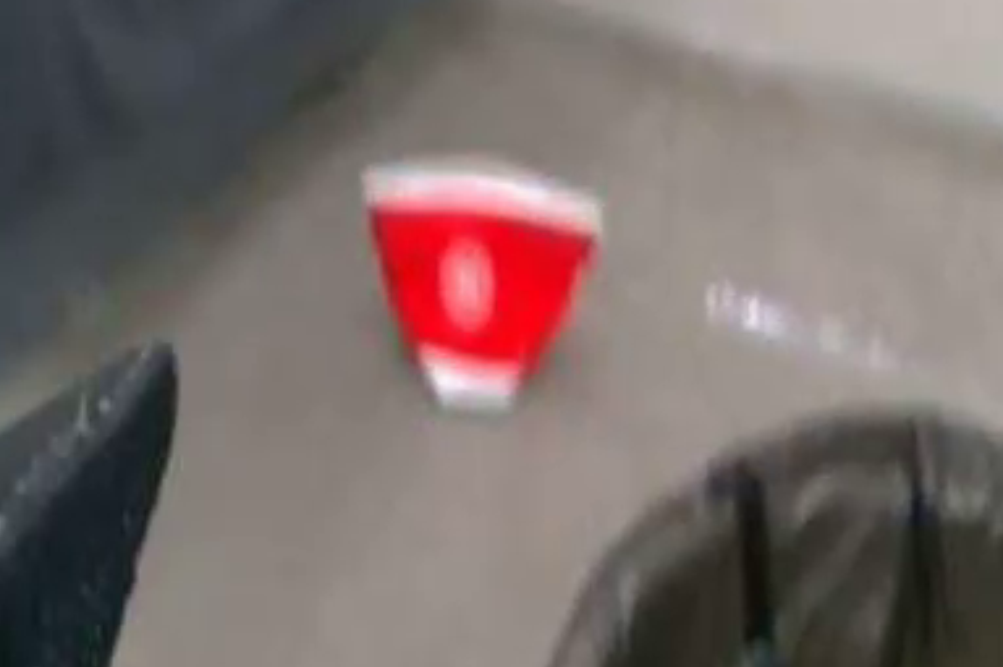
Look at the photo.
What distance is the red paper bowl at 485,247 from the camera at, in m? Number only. 0.839
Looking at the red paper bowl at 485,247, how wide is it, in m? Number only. 0.126
